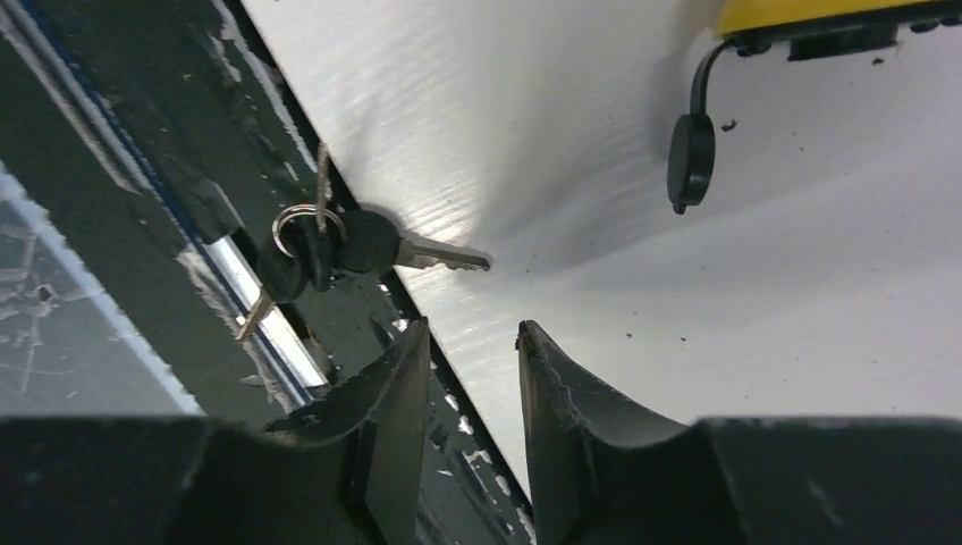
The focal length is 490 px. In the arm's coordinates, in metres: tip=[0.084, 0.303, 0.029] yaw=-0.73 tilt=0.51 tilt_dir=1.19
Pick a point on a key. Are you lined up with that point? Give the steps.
Key: pixel (281, 271)
Where the gripper would land: (485, 298)
Gap right in the picture ~ -0.073 m
Gap up in the picture ~ 0.005 m
Picture right, in the arm's axes = (cos(yaw), sin(yaw)) = (cos(-0.73), sin(-0.73)) = (0.745, -0.667)
Picture up, in the arm's axes = (-sin(yaw), cos(yaw)) = (0.667, 0.745)
Move = gap right * picture right + gap up * picture up = -0.073 * (0.745, -0.667) + 0.005 * (0.667, 0.745) = (-0.051, 0.052) m
Target = tip + move = (0.084, 0.303) + (-0.051, 0.052) = (0.033, 0.355) m
Distance to move = sqrt((-0.051)**2 + 0.052**2) = 0.073 m
Lined up (within 0.02 m)? 0.073 >= 0.02, so no
